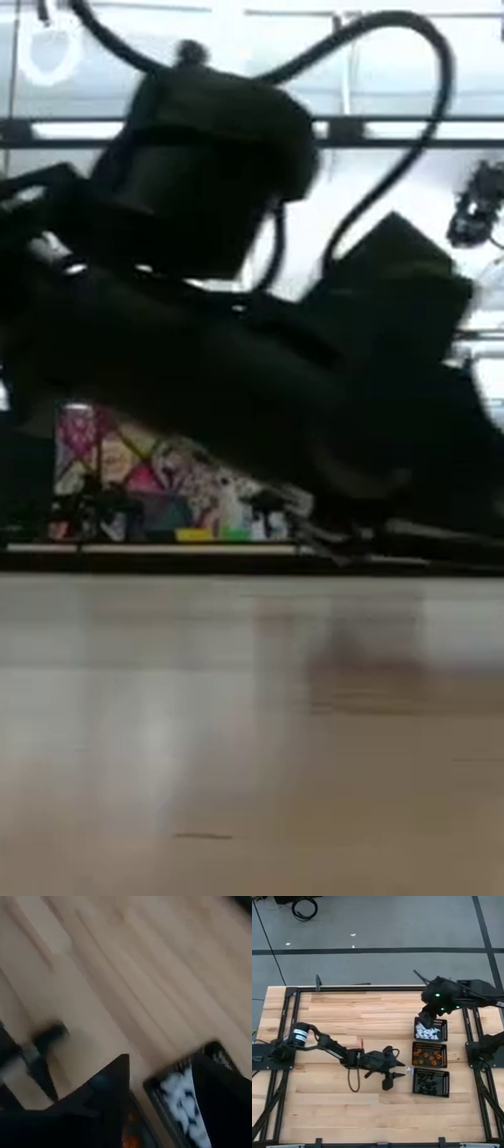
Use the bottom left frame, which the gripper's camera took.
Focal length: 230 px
Input: Q: how far are the fingertips from the white tray @ (183, 1099)? A rough figure will do. Say it as you would aloud.
Output: twenty-one centimetres
